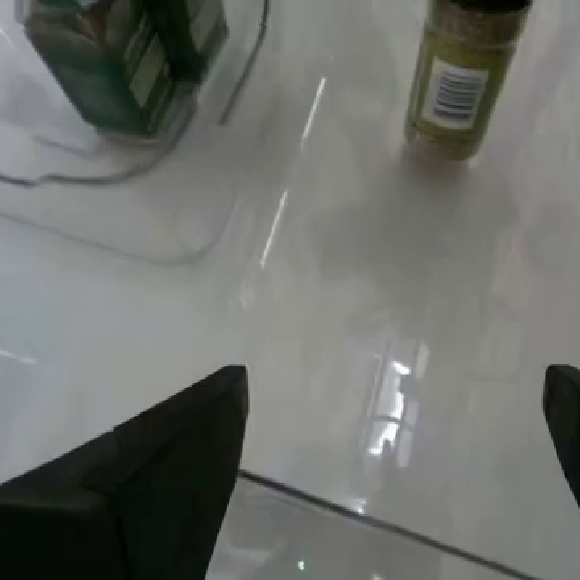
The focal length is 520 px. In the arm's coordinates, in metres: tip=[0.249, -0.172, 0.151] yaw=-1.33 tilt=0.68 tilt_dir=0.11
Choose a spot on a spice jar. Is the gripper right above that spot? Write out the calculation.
Spice jar: at (472, 26)
Spot straight below the gripper: (339, 434)
Offset right in the picture ≈ 0.049 m
Offset up in the picture ≈ 0.161 m
Picture right, in the arm's axes = (cos(yaw), sin(yaw)) = (cos(-1.33), sin(-1.33)) = (0.238, -0.971)
Picture up, in the arm's axes = (-sin(yaw), cos(yaw)) = (0.971, 0.238)
Move = offset right × picture right + offset up × picture up = 0.049 × (0.238, -0.971) + 0.161 × (0.971, 0.238) = (0.168, -0.009) m
New position = tip + move = (0.249, -0.172) + (0.168, -0.009) = (0.417, -0.181) m
Length of the move = √(0.168² + (-0.009)²) = 0.168 m
Lined up (within 0.02 m)? 0.168 ≥ 0.02, so no
